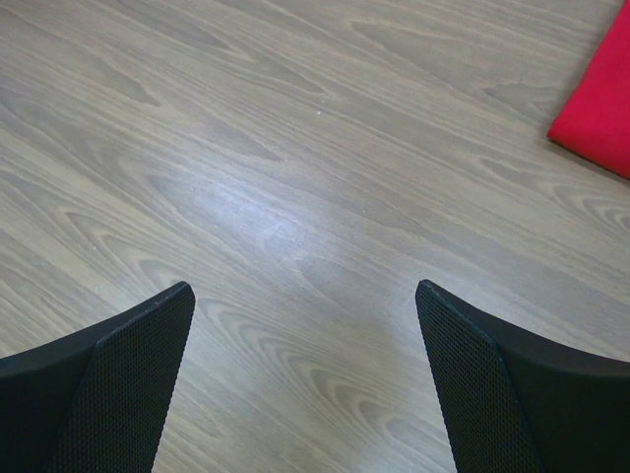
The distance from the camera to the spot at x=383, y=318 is 0.292 m.
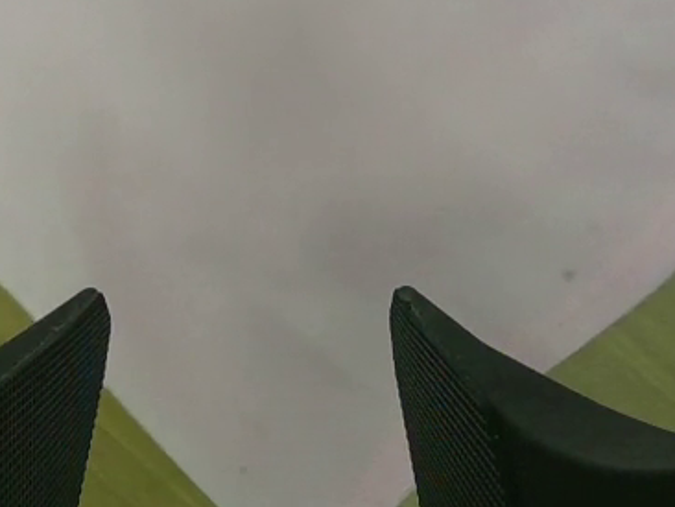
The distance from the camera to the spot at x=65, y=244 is 0.235 m.
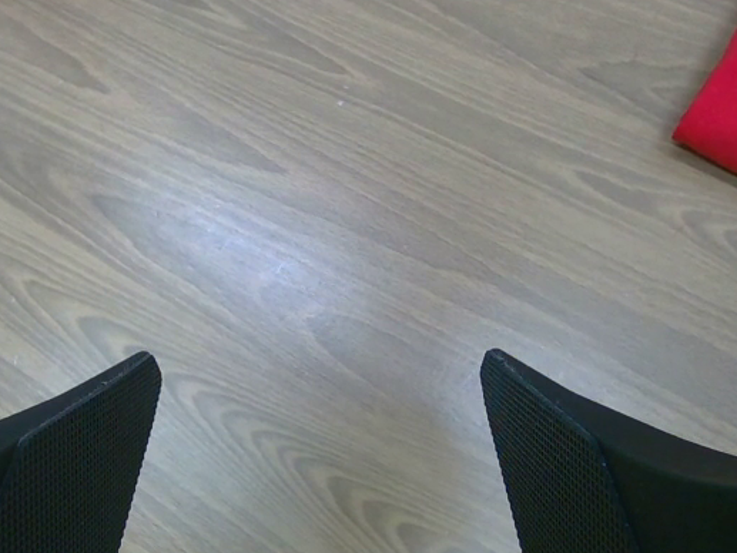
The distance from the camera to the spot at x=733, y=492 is 0.056 m.
